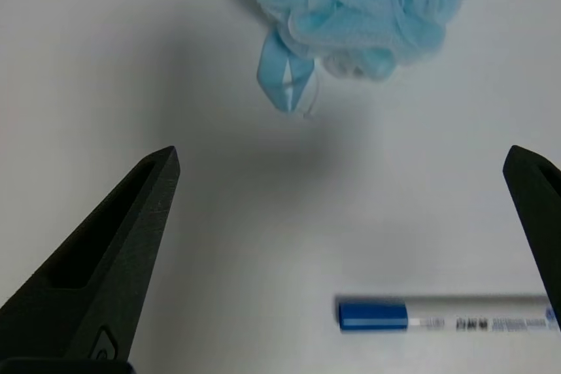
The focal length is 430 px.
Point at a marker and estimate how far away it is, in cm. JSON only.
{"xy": [461, 314], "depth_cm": 26.9}
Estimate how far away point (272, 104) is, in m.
0.285
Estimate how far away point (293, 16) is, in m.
0.205
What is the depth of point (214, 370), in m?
0.256
